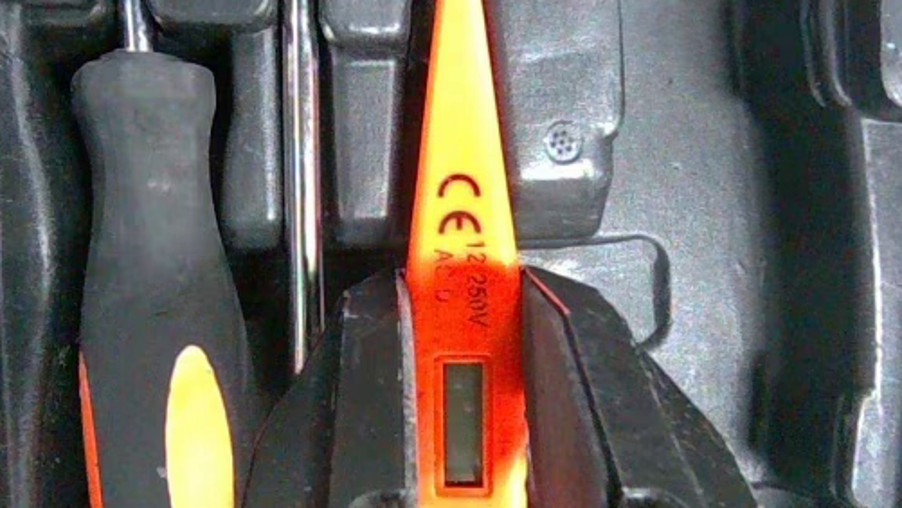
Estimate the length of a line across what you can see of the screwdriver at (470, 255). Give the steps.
True span: about 1.5 cm
Edges: (407, 257), (515, 255)
Apparent span = sqrt((515 - 407)^2 + (257 - 255)^2) = 108 px
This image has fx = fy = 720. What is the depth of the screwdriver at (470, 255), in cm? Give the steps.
Distance = focal length * true span / apparent span = 720 * 1.5 / 108 = 10.0 cm
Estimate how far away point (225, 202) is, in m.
0.097
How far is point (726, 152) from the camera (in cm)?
11.7
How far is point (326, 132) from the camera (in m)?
0.100
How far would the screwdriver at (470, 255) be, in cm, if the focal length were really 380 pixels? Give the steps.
Distance = focal length * true span / apparent span = 380 * 1.5 / 108 = 5.3 cm
